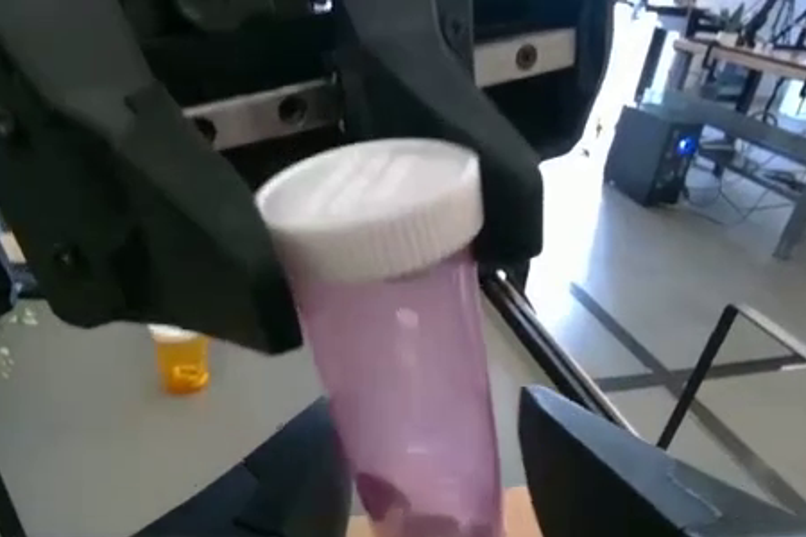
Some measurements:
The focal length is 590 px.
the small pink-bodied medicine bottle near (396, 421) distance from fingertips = 41 mm.
